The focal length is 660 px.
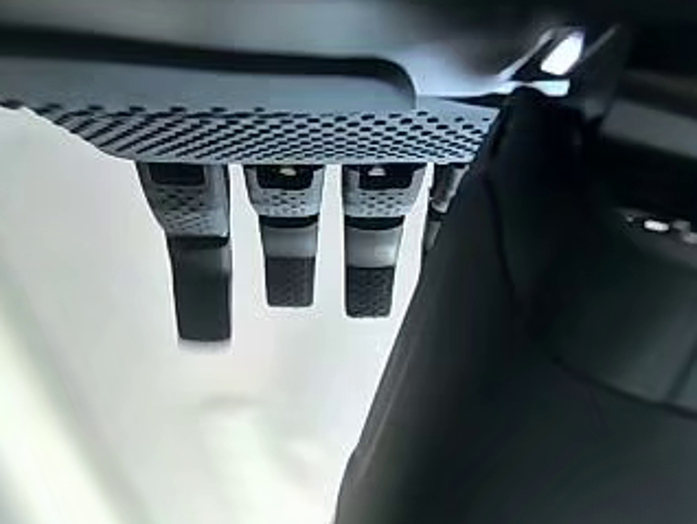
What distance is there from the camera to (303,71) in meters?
0.06

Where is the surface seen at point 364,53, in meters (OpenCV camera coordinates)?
(0.001, -0.019, 0.060)

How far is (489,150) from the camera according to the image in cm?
6.9

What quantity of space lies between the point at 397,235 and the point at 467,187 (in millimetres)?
99

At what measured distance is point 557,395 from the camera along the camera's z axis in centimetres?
6.8

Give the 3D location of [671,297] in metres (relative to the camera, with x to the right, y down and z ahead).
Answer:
(0.029, 0.003, 0.061)

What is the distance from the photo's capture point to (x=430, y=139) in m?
0.09

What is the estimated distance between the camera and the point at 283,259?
0.19m

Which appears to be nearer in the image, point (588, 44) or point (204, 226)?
point (588, 44)

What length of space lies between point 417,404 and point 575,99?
0.04 metres

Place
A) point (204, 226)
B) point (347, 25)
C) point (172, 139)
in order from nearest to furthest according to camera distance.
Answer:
point (347, 25), point (172, 139), point (204, 226)

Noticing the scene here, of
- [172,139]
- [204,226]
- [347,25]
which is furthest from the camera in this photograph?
[204,226]

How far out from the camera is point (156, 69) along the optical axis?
0.206 ft

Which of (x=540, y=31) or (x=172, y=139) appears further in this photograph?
(x=172, y=139)

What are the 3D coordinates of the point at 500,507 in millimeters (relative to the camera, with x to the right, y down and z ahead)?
(17, 27, 74)

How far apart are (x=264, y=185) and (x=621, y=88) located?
10.4 centimetres

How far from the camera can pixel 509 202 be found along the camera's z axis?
0.07m

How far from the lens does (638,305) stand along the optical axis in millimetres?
62

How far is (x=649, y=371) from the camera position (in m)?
0.06

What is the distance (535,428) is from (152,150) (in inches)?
2.59

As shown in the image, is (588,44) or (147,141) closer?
(588,44)

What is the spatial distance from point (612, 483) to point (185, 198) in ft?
0.34

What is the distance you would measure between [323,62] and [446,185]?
77 millimetres
